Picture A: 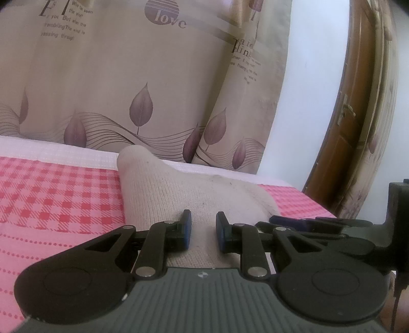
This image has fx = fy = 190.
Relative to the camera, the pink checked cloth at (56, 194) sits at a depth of 19.4 cm.
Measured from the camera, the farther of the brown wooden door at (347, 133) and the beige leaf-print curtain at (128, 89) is the brown wooden door.
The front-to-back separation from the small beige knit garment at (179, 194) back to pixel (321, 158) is 64.9 cm.
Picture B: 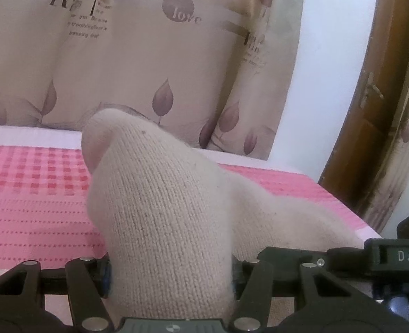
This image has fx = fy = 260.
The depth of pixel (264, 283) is 8.1 cm.
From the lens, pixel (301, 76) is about 79.4 cm away.
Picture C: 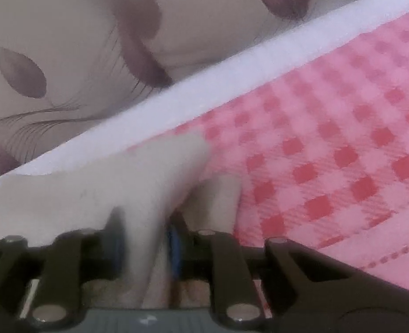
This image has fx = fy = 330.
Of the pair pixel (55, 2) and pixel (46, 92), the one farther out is pixel (46, 92).
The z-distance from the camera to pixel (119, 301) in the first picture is 4.2 cm.
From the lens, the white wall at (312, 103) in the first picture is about 64.1 cm away.
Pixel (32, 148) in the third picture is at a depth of 41.1 cm.
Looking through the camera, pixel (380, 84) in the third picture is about 18.1 cm away.
